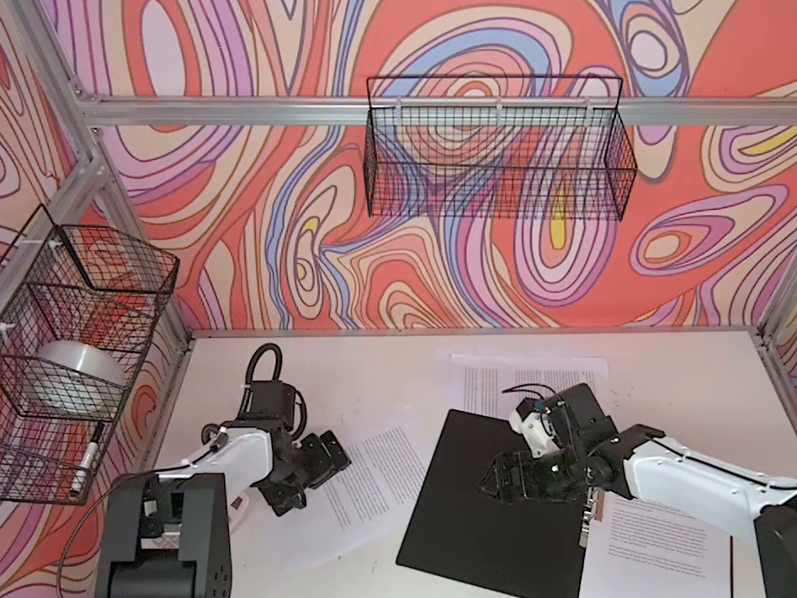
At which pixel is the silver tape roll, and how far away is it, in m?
(84, 377), 0.708 m
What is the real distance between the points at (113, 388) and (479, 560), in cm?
54.6
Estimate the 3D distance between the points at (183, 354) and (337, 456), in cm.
51.8
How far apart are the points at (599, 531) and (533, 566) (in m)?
0.12
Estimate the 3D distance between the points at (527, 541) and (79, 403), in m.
0.64
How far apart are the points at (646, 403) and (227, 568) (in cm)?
82.0
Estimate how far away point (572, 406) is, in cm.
75.6
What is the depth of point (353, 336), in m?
1.28
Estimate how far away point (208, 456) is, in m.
0.61
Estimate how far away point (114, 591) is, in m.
0.49
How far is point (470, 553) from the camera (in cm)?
93.4
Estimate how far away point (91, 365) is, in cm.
74.4
